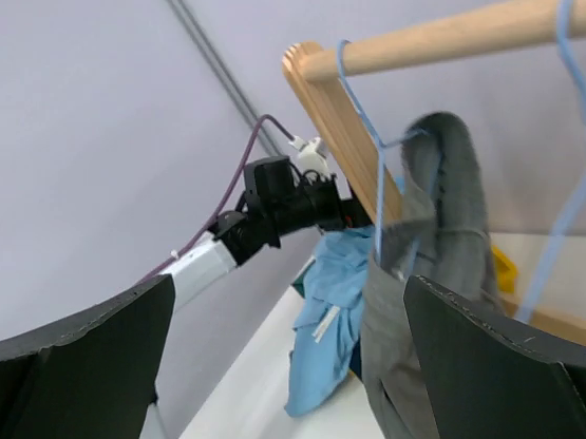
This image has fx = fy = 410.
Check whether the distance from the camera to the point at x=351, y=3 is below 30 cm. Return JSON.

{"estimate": false}

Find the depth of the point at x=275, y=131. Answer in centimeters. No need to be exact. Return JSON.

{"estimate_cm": 105}

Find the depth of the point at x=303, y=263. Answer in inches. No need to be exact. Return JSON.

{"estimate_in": 47}

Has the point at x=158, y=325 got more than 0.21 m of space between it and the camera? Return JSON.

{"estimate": false}

